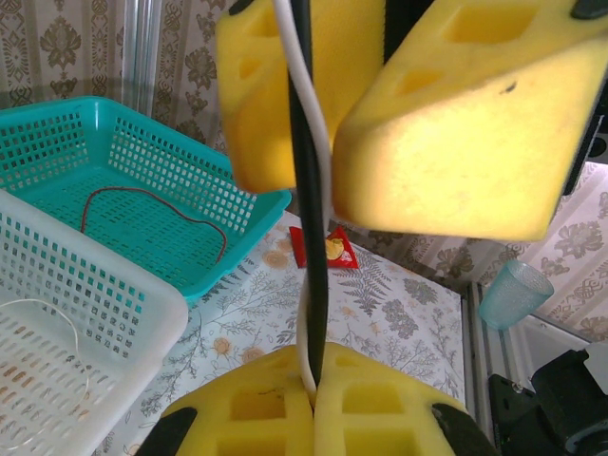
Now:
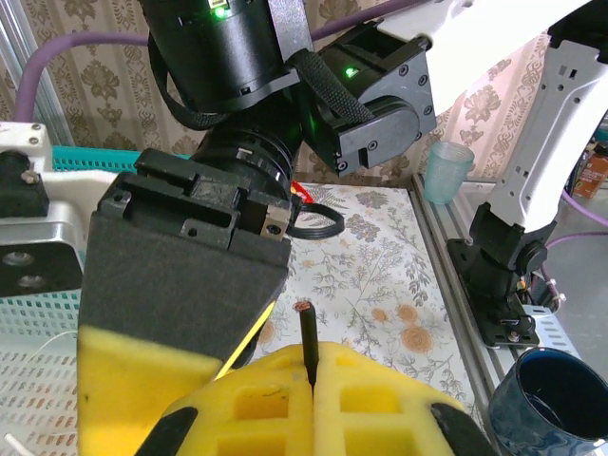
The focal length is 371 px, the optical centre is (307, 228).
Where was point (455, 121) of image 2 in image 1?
[542, 245]
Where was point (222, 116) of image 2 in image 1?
moved
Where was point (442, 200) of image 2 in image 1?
[496, 324]
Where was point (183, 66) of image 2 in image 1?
moved
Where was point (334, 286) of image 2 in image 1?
hidden
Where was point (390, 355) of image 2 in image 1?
out of view
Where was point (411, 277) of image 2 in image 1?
hidden
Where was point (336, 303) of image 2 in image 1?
hidden
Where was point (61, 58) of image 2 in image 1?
[175, 35]
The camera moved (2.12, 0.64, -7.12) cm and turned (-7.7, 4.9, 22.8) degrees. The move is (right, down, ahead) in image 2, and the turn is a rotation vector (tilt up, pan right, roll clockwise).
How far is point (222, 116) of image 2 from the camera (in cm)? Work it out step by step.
Match in image 1: it moved, so can't triangulate
Estimated depth ≈ 18.6 cm
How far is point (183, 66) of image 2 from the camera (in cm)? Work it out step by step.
Match in image 1: it moved, so can't triangulate
Estimated depth ≈ 16.4 cm
